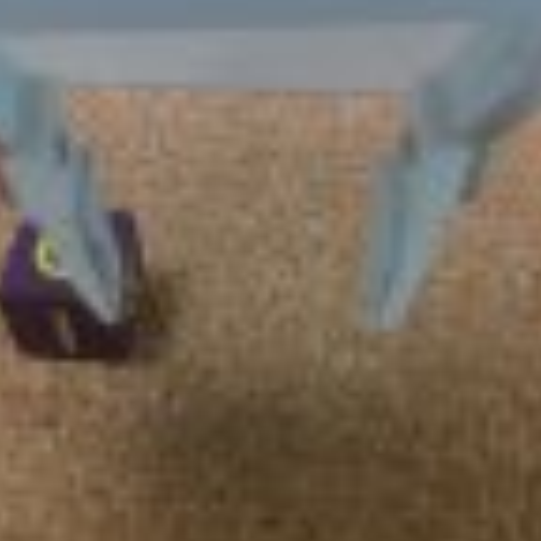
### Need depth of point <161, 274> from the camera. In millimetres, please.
It's 275 millimetres away.

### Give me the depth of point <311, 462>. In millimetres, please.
It's about 233 millimetres away.

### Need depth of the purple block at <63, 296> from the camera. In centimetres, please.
I'd say 22 centimetres.

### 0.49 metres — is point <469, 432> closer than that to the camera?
Yes.

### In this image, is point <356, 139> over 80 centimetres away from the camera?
No.

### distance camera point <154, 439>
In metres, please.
It's 0.24 metres away.

